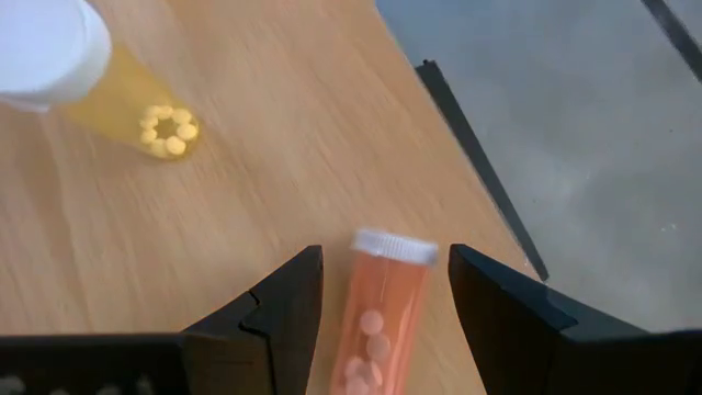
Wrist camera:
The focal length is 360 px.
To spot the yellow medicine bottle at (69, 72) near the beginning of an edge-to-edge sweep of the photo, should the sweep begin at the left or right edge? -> left
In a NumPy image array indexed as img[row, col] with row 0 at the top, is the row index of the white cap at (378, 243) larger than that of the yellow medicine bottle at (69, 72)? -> yes
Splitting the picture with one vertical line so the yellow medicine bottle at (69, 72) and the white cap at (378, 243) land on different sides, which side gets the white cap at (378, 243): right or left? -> right
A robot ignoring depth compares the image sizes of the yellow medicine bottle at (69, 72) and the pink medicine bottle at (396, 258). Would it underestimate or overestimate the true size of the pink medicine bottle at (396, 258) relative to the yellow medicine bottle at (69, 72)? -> underestimate
